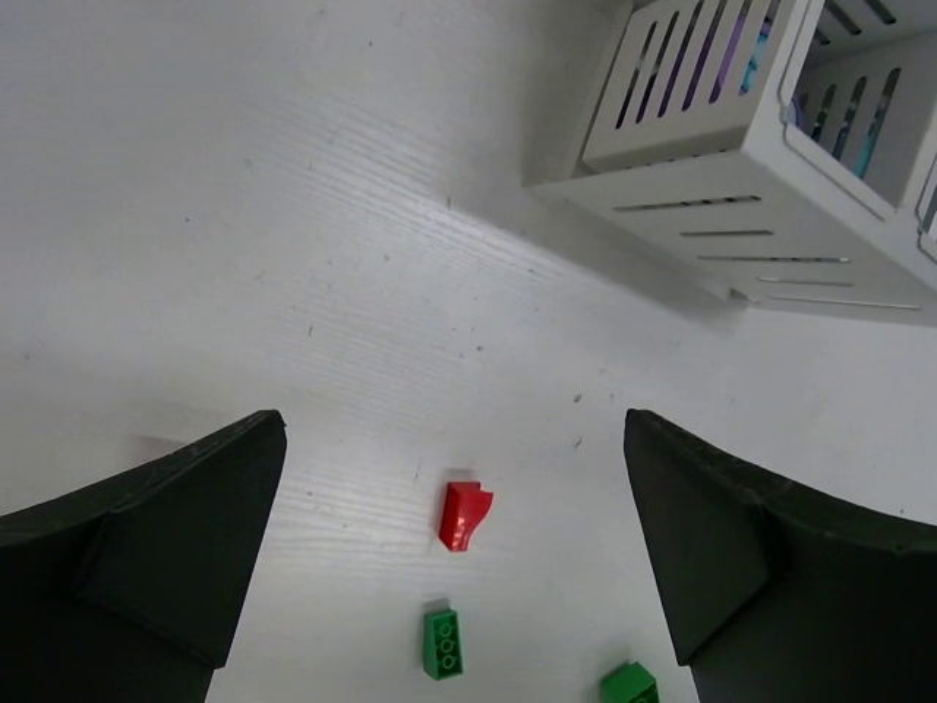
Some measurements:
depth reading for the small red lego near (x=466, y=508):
11.4 in.
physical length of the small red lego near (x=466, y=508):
1.4 in.
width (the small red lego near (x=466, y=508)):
0.8 in.
